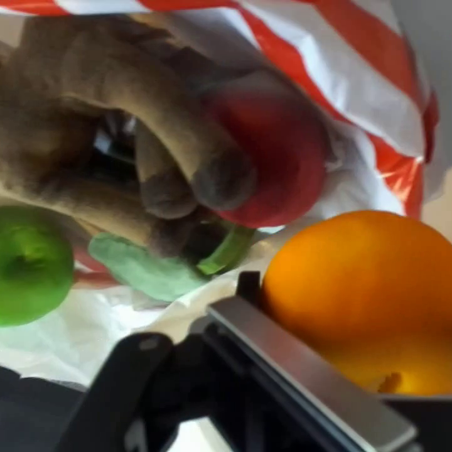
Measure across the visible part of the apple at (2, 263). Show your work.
True size ≈ 7.6 cm
Edge pixels: (0, 205), (5, 327)
Size in the image = √((5 − 0)² + (327 − 205)²) = 122 px
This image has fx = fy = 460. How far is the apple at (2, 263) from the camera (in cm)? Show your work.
Depth = focal length × true size / size in the image = 460 × 7.6 / 122 = 28.7 cm
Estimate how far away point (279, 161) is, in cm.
21.5
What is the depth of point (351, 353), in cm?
12.5
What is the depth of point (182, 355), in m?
0.113
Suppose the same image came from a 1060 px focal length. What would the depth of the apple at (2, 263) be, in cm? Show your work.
Depth = focal length × true size / size in the image = 1060 × 7.6 / 122 = 66.0 cm
